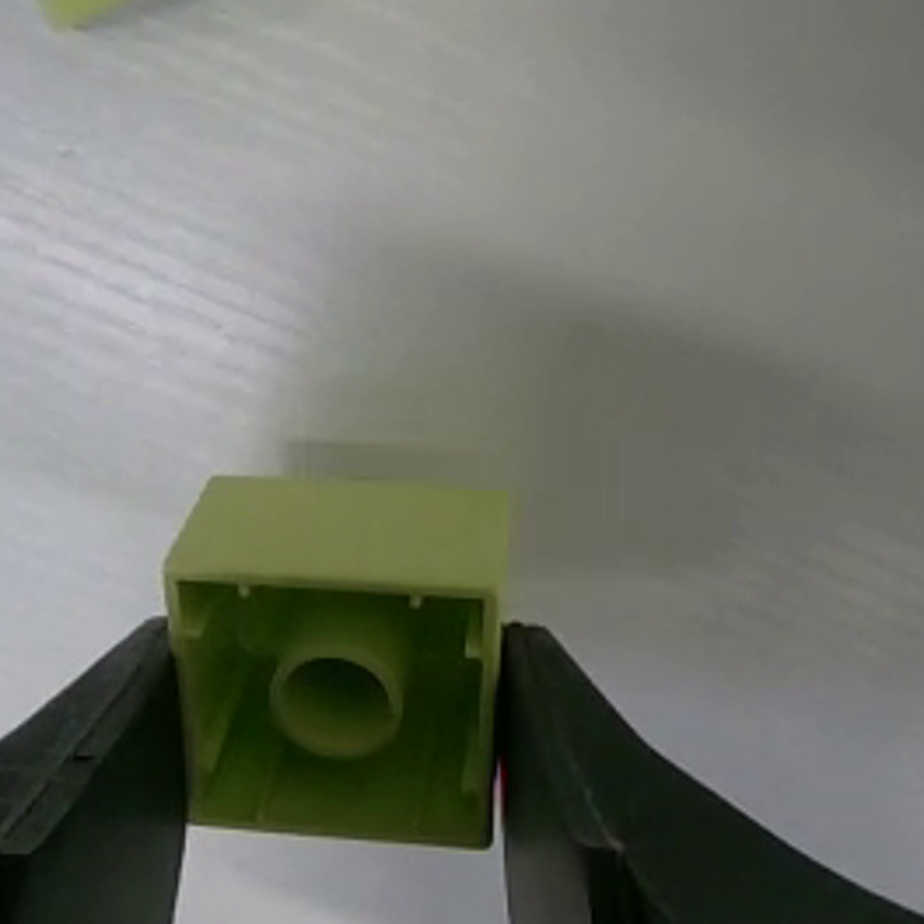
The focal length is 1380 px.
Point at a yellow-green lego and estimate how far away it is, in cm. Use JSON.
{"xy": [334, 610], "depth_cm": 12.9}
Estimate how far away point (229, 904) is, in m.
0.191
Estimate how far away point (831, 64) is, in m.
0.132
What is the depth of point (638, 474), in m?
0.154
